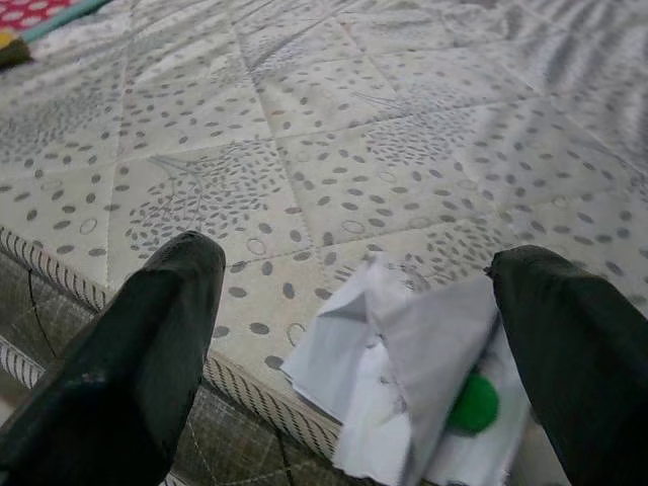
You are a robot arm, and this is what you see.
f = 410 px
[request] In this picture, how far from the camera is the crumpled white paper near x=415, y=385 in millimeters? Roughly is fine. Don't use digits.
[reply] One hundred thirty-four millimetres
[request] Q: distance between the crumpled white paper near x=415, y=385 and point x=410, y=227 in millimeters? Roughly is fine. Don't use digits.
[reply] One hundred millimetres
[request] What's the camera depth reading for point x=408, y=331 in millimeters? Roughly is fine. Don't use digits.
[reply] One hundred forty-three millimetres
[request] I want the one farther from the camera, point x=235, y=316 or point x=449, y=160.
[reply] Point x=449, y=160
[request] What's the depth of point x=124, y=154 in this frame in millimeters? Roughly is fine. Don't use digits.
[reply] Two hundred sixty-seven millimetres
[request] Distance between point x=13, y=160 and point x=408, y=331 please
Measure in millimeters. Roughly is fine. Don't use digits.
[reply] Two hundred seventy-five millimetres
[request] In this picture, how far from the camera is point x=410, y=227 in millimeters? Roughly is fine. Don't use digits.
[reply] Two hundred seventeen millimetres
